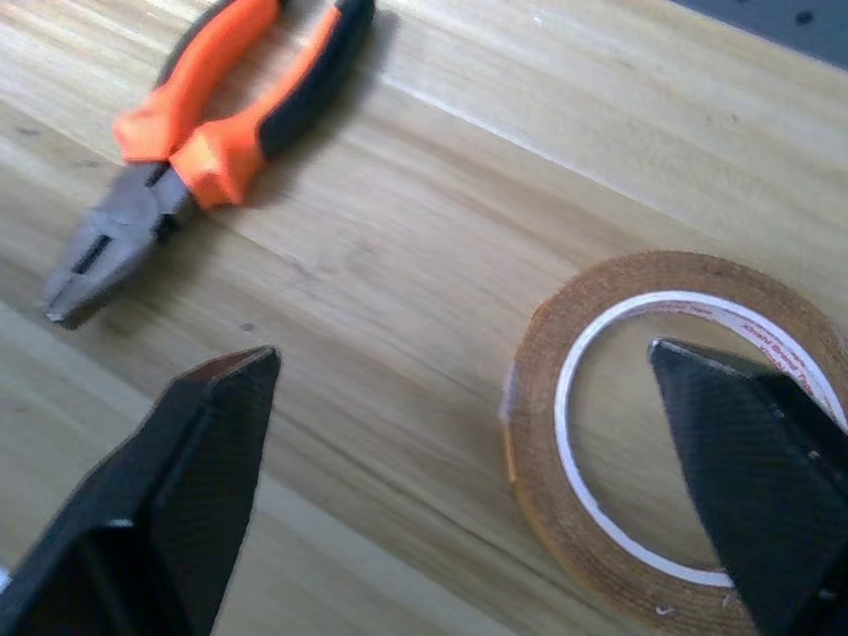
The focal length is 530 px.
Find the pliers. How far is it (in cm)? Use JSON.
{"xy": [187, 168], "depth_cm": 15.9}
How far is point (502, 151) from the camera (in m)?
0.182
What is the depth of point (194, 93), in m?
0.171
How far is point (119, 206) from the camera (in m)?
0.155
